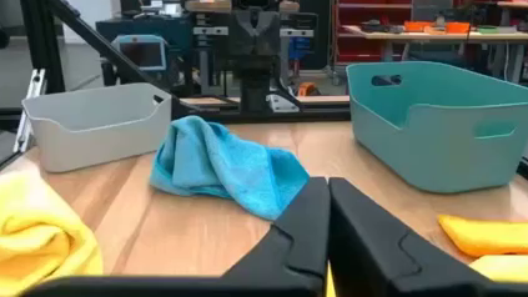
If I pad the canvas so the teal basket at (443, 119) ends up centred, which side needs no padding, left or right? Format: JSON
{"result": "left"}

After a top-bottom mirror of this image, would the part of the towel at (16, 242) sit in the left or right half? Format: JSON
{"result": "left"}

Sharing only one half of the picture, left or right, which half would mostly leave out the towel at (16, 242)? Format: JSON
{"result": "right"}

